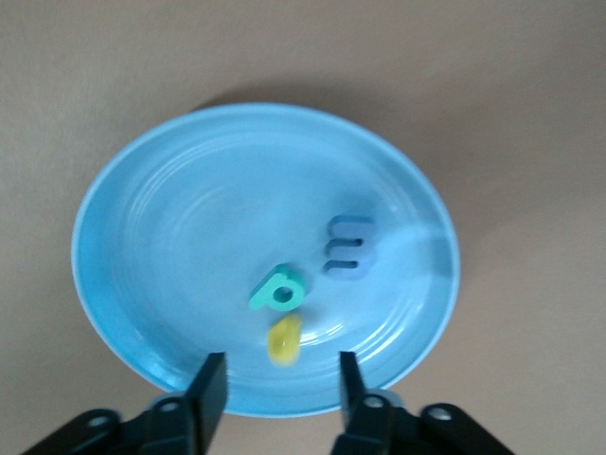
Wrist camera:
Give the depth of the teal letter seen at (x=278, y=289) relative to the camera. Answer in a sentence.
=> The teal letter seen at (x=278, y=289) lies at roughly 8.3 inches from the camera.
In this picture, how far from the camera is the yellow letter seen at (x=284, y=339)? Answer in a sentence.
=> The yellow letter seen at (x=284, y=339) sits 8.6 inches from the camera.
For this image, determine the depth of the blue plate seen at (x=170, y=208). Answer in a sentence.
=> The distance from the camera to the blue plate seen at (x=170, y=208) is 7.3 inches.
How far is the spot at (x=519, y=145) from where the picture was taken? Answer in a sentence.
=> The estimated depth of the spot at (x=519, y=145) from the camera is 7.0 inches.
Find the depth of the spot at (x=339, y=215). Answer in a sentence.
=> The spot at (x=339, y=215) lies at roughly 7.5 inches from the camera.
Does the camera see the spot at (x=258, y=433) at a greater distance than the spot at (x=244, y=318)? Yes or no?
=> yes
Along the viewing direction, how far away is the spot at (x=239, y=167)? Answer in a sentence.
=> The spot at (x=239, y=167) lies at roughly 6.9 inches from the camera.
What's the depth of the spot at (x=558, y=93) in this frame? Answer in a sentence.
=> Along the camera's viewing axis, the spot at (x=558, y=93) is 6.5 inches out.
